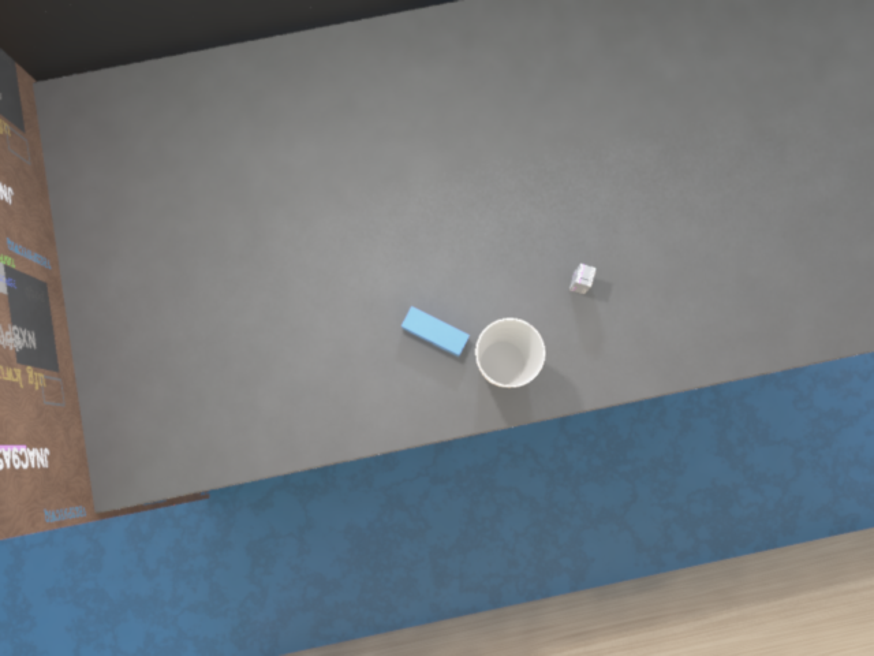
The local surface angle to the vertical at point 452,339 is 90°.
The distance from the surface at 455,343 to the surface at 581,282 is 0.20 meters.
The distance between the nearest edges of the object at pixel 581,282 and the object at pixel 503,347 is 0.11 meters.
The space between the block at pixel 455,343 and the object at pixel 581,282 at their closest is 0.16 meters.
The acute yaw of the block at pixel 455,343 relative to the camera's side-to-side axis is 27°.
